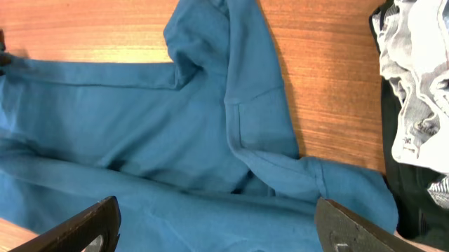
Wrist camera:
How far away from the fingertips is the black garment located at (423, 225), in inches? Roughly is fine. Looks like 8 inches.
